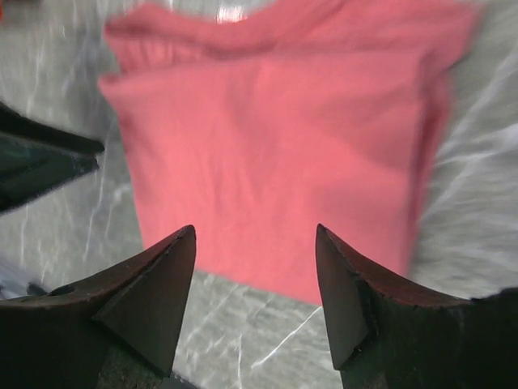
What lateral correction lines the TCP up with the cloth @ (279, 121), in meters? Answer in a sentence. I need to move sideways to line up with the cloth @ (279, 121), and the move is 0.014 meters right.
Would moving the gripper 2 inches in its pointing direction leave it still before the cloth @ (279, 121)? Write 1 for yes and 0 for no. 1
